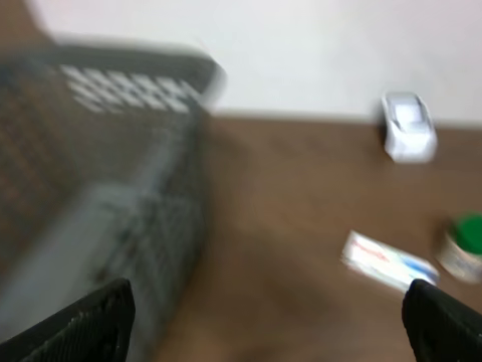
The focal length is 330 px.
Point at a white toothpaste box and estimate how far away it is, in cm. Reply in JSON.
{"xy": [370, 256], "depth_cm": 49.4}
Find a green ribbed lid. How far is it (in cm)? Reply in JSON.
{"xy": [481, 236], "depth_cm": 45.1}
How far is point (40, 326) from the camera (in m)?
0.07
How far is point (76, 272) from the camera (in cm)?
48.4
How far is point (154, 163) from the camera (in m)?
0.27
